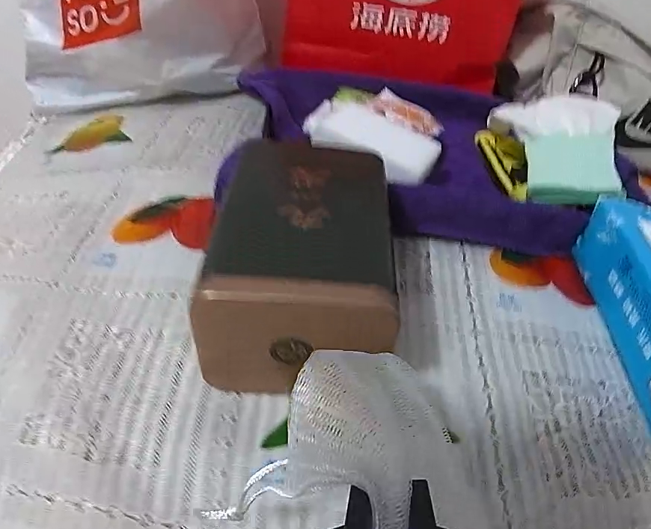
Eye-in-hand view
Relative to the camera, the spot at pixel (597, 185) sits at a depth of eleven inches.
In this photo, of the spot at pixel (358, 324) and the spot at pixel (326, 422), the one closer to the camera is the spot at pixel (326, 422).
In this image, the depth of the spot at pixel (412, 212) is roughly eleven inches.
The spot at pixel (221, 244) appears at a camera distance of seven inches.
